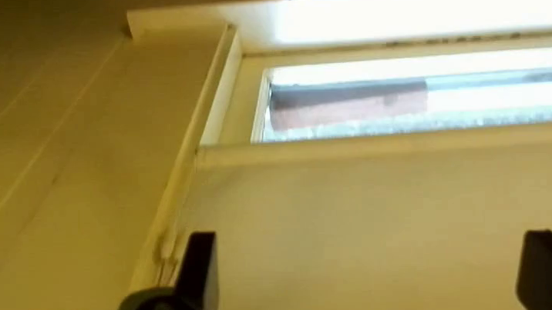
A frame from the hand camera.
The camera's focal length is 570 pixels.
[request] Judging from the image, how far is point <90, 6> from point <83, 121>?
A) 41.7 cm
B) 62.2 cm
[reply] A
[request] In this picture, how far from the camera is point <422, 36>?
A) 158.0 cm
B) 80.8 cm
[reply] B
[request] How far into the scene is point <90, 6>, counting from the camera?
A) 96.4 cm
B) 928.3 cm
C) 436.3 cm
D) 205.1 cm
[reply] A
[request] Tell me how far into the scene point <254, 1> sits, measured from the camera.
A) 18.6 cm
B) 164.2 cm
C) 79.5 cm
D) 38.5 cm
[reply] C
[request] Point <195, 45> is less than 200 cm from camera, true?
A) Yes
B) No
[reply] A
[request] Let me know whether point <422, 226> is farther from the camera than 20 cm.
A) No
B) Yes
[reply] B
